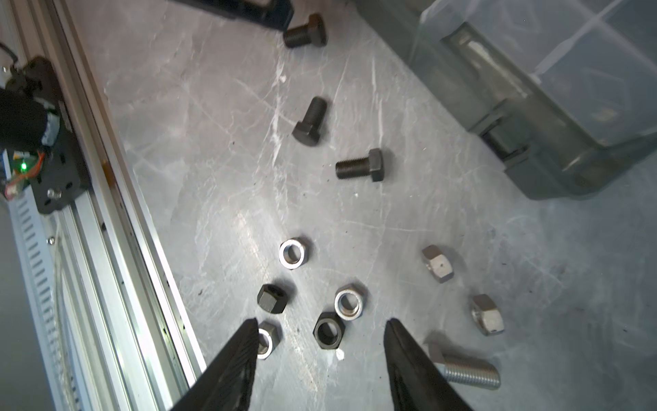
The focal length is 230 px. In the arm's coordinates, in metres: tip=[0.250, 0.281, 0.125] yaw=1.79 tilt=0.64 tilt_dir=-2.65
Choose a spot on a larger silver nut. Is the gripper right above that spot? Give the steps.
Larger silver nut: pixel (268, 331)
Where the gripper would land: (343, 279)
Error right in the image ≈ -0.066 m
Error up in the image ≈ -0.042 m
Image right, in the arm's axes = (cos(yaw), sin(yaw)) = (cos(1.79), sin(1.79)) = (-0.217, 0.976)
Image up, in the arm's axes = (-sin(yaw), cos(yaw)) = (-0.976, -0.217)
Move = error right × image right + error up × image up = -0.066 × (-0.217, 0.976) + (-0.042) × (-0.976, -0.217) = (0.055, -0.055) m
New position = tip + move = (0.250, 0.281) + (0.055, -0.055) = (0.305, 0.226) m
Length of the move = √(0.055² + (-0.055)²) = 0.078 m
Lined up (within 0.02 m)? 0.078 ≥ 0.02, so no
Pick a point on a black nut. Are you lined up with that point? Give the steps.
Black nut: pixel (272, 297)
Where the gripper would land: (343, 279)
Error right in the image ≈ -0.057 m
Error up in the image ≈ -0.012 m
Image right, in the arm's axes = (cos(yaw), sin(yaw)) = (cos(1.79), sin(1.79)) = (-0.217, 0.976)
Image up, in the arm's axes = (-sin(yaw), cos(yaw)) = (-0.976, -0.217)
Move = error right × image right + error up × image up = -0.057 × (-0.217, 0.976) + (-0.012) × (-0.976, -0.217) = (0.024, -0.053) m
New position = tip + move = (0.250, 0.281) + (0.024, -0.053) = (0.274, 0.228) m
Length of the move = √(0.024² + (-0.053)²) = 0.058 m
Lined up (within 0.02 m)? 0.058 ≥ 0.02, so no
